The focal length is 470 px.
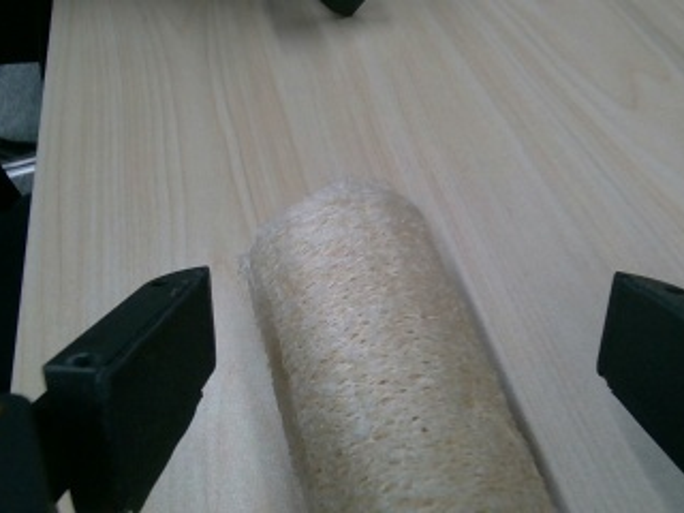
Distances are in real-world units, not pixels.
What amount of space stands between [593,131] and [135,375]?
0.576 feet

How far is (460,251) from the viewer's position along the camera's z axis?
0.15 metres

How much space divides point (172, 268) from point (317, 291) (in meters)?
0.09

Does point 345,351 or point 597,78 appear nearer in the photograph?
point 345,351

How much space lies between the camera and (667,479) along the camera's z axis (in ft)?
0.37

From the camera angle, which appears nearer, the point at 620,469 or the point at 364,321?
the point at 364,321

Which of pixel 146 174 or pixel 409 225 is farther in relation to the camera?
pixel 146 174

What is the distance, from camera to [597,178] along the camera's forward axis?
0.16 m

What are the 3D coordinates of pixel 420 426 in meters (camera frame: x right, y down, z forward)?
(0.014, 0.030, 0.082)

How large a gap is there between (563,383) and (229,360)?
9.8 cm

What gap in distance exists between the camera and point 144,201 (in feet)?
0.60

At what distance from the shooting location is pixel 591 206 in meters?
0.15

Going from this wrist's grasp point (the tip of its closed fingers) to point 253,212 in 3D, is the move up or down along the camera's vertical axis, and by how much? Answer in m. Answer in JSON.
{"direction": "up", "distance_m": 0.025}

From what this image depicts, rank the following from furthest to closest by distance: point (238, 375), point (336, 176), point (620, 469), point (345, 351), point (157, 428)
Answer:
point (336, 176)
point (238, 375)
point (620, 469)
point (345, 351)
point (157, 428)

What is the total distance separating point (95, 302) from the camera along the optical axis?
16.1 cm

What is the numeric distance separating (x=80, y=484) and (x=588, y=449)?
0.12 meters

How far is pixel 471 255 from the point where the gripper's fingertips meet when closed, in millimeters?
50

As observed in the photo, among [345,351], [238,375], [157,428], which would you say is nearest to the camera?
[157,428]

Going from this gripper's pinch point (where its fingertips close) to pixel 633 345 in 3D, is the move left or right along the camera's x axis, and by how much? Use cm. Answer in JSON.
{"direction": "right", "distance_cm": 4.0}

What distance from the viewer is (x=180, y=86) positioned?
214 millimetres

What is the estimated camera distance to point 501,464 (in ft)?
0.27

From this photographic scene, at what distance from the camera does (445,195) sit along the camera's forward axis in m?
0.17

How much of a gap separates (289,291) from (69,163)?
0.483ft

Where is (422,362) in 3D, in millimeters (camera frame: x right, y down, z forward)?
(15, 20, 88)

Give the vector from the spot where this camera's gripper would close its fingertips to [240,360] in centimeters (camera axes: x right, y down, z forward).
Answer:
(-4.4, 2.3, 3.2)

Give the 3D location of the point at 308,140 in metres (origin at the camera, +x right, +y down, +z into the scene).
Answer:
(-0.013, -0.047, 0.187)

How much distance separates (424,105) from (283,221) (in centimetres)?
10.7
